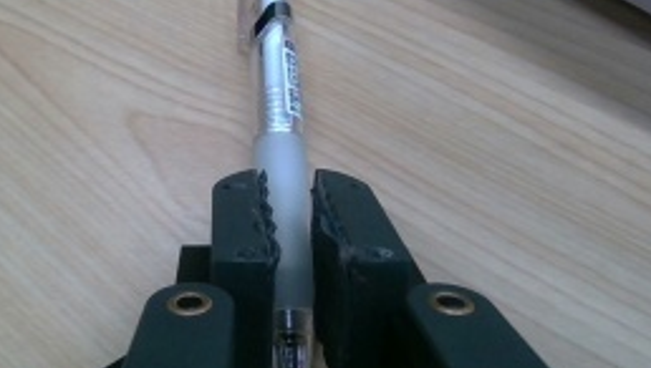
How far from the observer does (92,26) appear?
144 mm

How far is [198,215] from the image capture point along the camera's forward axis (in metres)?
0.116

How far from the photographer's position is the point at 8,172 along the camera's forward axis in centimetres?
11.7

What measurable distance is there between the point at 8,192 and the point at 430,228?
3.68 inches

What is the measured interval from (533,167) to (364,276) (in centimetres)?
7.1

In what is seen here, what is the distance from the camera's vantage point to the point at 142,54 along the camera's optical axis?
14.0 cm

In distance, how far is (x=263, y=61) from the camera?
0.119 m

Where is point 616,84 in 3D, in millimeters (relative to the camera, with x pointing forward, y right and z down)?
(146, 70, -24)

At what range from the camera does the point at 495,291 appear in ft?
0.374

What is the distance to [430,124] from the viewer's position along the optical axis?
134mm

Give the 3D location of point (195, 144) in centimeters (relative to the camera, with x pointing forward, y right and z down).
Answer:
(12.6, -3.1, -0.9)

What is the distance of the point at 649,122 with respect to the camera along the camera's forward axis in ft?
0.461

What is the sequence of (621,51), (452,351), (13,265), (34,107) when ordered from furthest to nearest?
(621,51) > (34,107) > (13,265) > (452,351)

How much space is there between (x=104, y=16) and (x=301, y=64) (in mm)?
58

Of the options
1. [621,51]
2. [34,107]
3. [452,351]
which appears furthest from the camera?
[621,51]

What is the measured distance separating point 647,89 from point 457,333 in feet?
0.353

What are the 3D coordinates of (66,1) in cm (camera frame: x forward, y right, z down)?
(14.9, -7.5, -5.3)

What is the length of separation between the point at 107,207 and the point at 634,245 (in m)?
0.111

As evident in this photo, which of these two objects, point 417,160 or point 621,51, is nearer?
point 417,160

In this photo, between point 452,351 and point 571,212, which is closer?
point 452,351

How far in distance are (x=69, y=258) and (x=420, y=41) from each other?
0.337ft

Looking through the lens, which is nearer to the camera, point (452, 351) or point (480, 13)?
point (452, 351)

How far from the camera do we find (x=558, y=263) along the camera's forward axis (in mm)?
118
